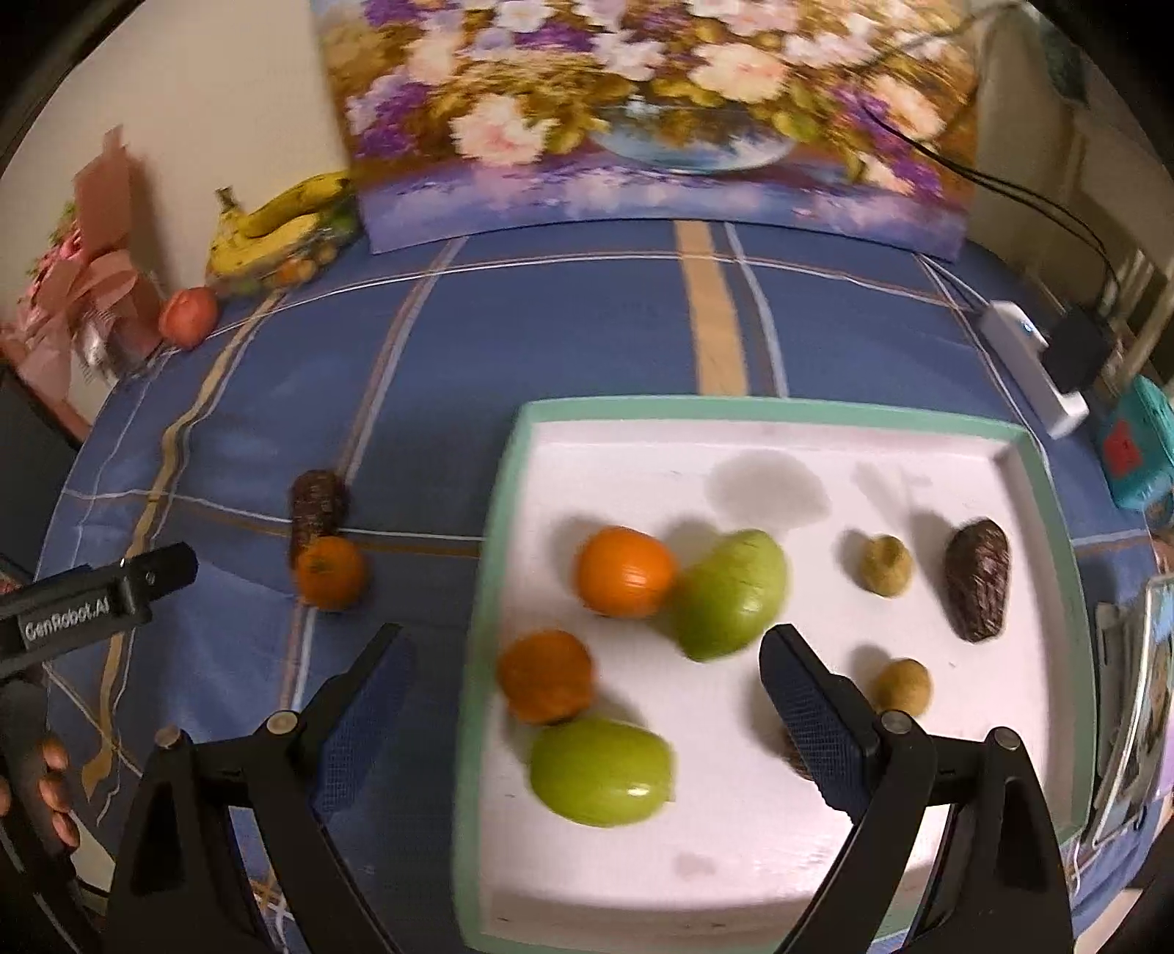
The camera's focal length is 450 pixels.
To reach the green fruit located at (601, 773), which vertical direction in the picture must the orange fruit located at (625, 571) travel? Down.
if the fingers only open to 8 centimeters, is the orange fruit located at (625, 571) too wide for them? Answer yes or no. No.
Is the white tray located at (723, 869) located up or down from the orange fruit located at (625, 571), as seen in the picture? Down.
